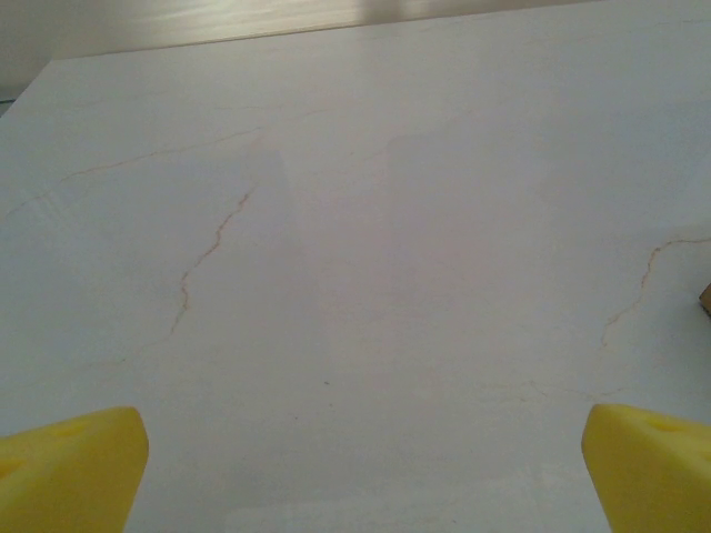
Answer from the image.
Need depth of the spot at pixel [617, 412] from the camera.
8.4 cm
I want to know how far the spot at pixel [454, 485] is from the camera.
14.3 cm
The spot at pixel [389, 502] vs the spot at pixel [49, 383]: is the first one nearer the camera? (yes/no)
yes
